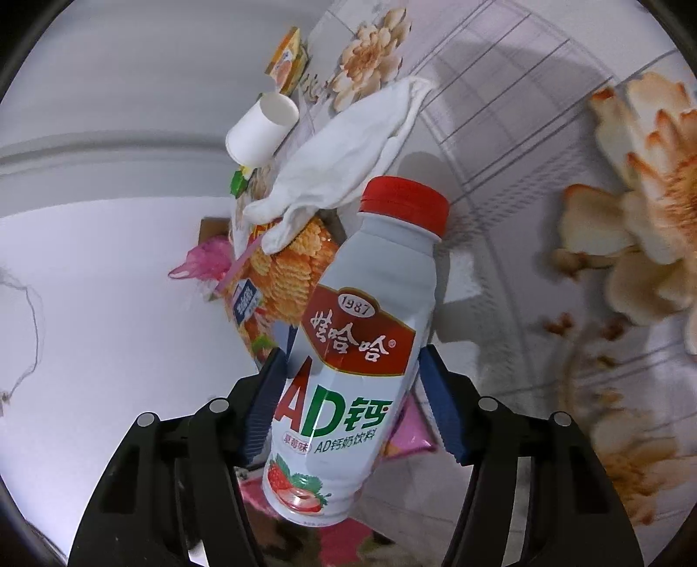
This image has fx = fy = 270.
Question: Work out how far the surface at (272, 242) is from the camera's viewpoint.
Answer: about 7.6 in

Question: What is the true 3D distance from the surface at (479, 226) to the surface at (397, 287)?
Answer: about 2.0 in

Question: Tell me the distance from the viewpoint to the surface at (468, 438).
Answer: about 2.6 in

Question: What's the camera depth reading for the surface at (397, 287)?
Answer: about 4.0 in

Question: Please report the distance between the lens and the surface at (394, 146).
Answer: about 5.6 in

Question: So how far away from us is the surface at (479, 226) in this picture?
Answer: about 4.3 in

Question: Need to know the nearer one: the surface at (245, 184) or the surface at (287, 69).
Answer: the surface at (287, 69)

